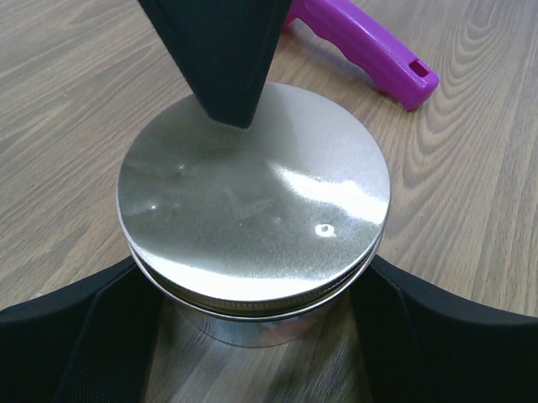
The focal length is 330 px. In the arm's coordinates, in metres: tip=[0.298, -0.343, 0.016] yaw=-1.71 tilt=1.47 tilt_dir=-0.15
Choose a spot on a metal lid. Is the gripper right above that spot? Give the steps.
Metal lid: at (253, 222)
Spot straight below the gripper: (257, 246)
Error right in the image ≈ -0.001 m
Error up in the image ≈ -0.021 m (measured in the arm's xy plane; from this camera angle, the point appears above the landing spot)
Image right, in the arm's axes = (cos(yaw), sin(yaw)) = (cos(-1.71), sin(-1.71)) = (-0.139, -0.990)
Image up, in the arm's axes = (-sin(yaw), cos(yaw)) = (0.990, -0.139)
Move = error right × image right + error up × image up = -0.001 × (-0.139, -0.990) + (-0.021) × (0.990, -0.139) = (-0.021, 0.004) m
Goal = tip + move = (0.298, -0.343) + (-0.021, 0.004) = (0.277, -0.339) m
Length of the move = √((-0.021)² + 0.004²) = 0.021 m
Lined up (within 0.02 m)? 0.021 ≥ 0.02, so no
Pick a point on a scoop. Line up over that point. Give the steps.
Scoop: at (397, 70)
Spot straight below the gripper: (257, 246)
Error right in the image ≈ 0.085 m
Error up in the image ≈ 0.116 m
Image right, in the arm's axes = (cos(yaw), sin(yaw)) = (cos(-1.71), sin(-1.71)) = (-0.139, -0.990)
Image up, in the arm's axes = (-sin(yaw), cos(yaw)) = (0.990, -0.139)
Move = error right × image right + error up × image up = 0.085 × (-0.139, -0.990) + 0.116 × (0.990, -0.139) = (0.103, -0.100) m
Goal = tip + move = (0.298, -0.343) + (0.103, -0.100) = (0.401, -0.443) m
Length of the move = √(0.103² + (-0.100)²) = 0.144 m
Lined up to begin with (within 0.02 m)? 0.144 ≥ 0.02, so no
